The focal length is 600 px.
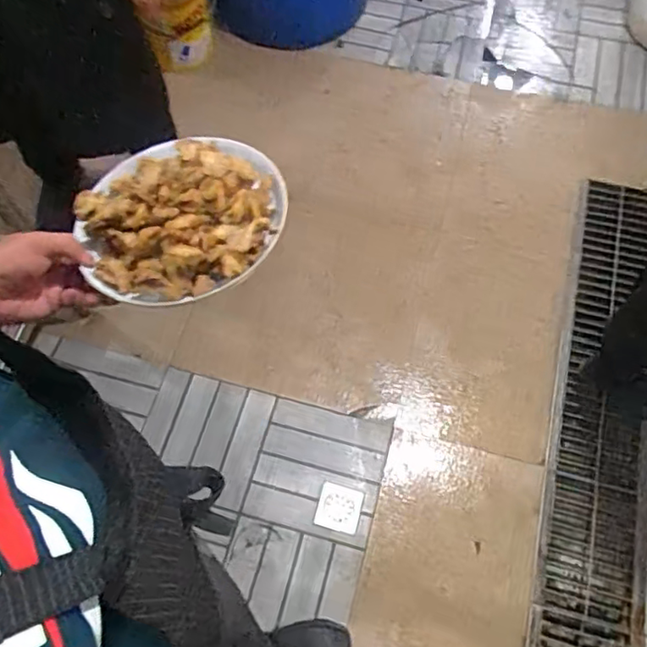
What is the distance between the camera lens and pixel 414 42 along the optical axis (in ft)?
6.755

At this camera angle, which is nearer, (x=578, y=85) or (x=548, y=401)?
(x=548, y=401)

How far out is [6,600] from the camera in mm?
247

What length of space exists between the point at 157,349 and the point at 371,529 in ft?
2.240

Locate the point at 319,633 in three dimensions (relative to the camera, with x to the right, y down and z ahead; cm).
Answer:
(-0.8, 66.4, 129.2)

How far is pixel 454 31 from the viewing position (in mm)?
2071

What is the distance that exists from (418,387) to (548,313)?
416 mm

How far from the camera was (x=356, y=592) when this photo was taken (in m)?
1.331

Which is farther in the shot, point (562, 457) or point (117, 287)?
point (562, 457)

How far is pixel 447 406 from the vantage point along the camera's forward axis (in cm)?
152.2

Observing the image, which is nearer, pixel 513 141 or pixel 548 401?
pixel 548 401

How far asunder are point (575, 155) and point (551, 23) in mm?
573

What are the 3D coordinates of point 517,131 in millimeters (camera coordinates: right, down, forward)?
(606, -600, 1886)

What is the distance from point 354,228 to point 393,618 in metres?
0.972

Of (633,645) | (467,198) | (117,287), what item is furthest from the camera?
(467,198)

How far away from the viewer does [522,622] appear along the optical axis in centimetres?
131.4

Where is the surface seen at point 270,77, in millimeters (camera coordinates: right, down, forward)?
(-179, -831, 2035)

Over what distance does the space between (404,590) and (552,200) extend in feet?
3.821

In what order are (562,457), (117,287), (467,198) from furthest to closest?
(467,198) > (562,457) > (117,287)

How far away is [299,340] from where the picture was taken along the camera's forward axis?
158.6 centimetres

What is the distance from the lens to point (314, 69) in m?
2.016

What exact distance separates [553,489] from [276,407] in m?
0.700

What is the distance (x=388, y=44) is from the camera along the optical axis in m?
2.045
